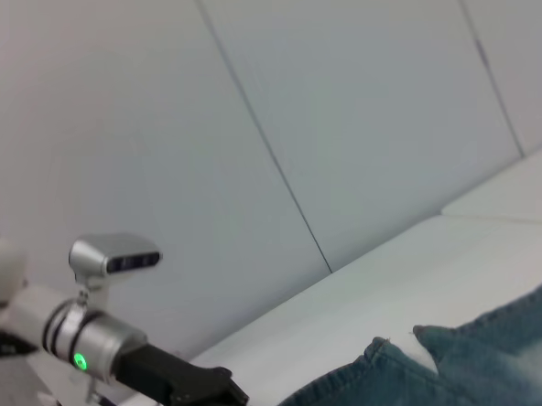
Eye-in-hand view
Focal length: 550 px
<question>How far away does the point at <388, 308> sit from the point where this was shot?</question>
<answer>66.2 cm</answer>
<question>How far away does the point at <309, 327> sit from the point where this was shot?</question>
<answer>72.5 cm</answer>
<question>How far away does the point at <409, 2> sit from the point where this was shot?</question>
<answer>88.7 cm</answer>
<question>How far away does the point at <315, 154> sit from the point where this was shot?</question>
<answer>87.6 cm</answer>
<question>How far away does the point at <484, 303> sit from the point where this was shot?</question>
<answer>56.7 cm</answer>
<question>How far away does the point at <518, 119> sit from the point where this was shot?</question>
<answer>95.1 cm</answer>
